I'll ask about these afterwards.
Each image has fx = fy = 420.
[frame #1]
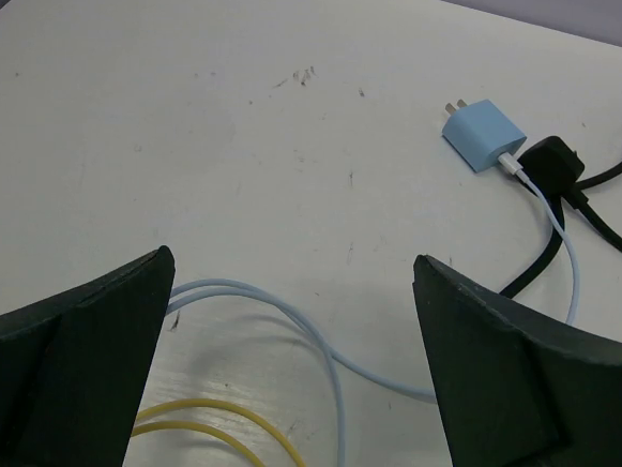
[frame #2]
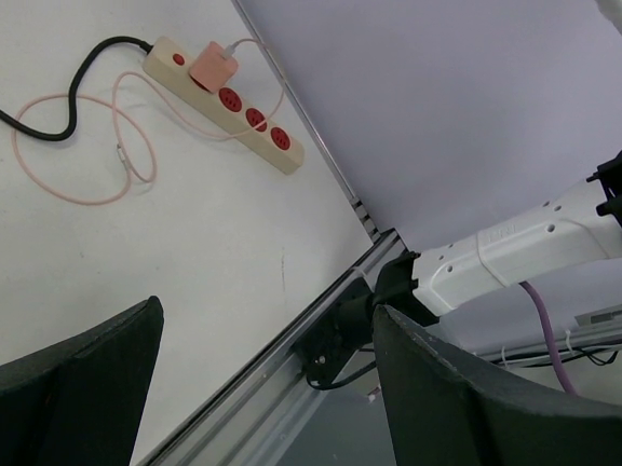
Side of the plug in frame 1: right.
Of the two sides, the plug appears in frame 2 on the left.
